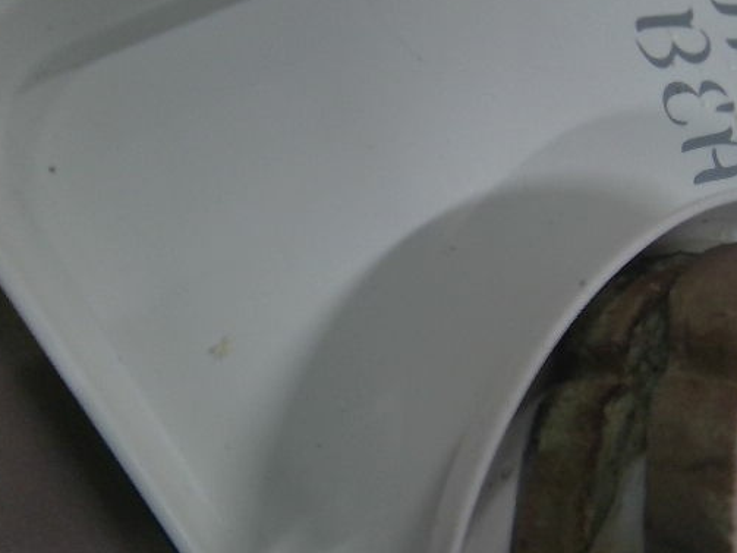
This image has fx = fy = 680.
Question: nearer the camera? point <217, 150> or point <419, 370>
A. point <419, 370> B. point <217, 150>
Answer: B

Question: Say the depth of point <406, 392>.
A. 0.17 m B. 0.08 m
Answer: A

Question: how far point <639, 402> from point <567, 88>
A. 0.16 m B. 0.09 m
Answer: B

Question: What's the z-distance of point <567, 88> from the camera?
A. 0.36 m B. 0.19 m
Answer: B

